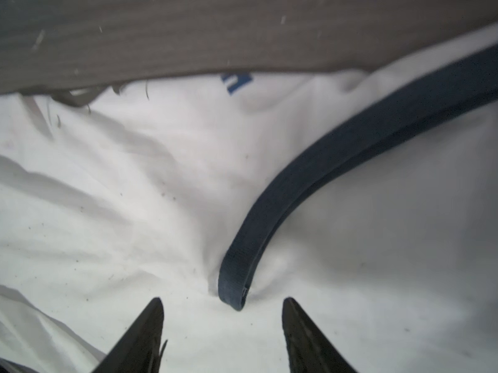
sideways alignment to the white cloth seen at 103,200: Left 10.6 cm.
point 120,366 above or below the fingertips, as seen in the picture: Below.
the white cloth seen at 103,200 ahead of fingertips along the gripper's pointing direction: 9.9 cm.
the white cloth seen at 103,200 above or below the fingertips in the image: Above.
